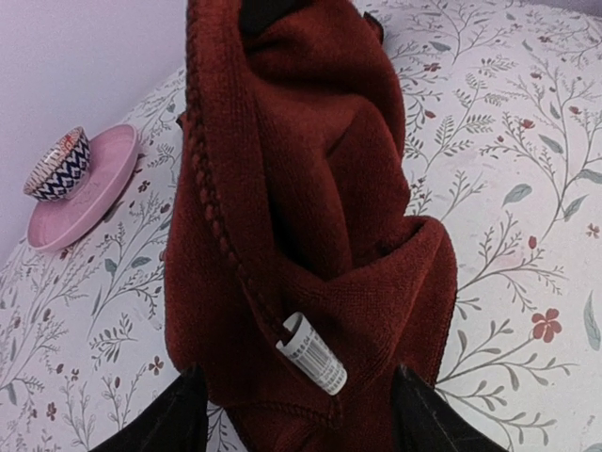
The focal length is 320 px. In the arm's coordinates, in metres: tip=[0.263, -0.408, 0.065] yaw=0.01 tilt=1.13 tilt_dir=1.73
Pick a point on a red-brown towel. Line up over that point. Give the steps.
Red-brown towel: at (289, 225)
Where the gripper would land: (328, 397)
Offset right in the picture ≈ 0.003 m
Offset up in the picture ≈ 0.049 m
Picture right, in the arm's axes = (cos(yaw), sin(yaw)) = (cos(0.01), sin(0.01)) = (1.000, 0.010)
Picture up, in the arm's axes = (-sin(yaw), cos(yaw)) = (-0.010, 1.000)
Move = offset right × picture right + offset up × picture up = 0.003 × (1.000, 0.010) + 0.049 × (-0.010, 1.000) = (0.003, 0.049) m
Goal = tip + move = (0.263, -0.408) + (0.003, 0.049) = (0.266, -0.359) m
Distance to move = √(0.003² + 0.049²) = 0.049 m
Already lined up (within 0.02 m)? 0.049 ≥ 0.02, so no
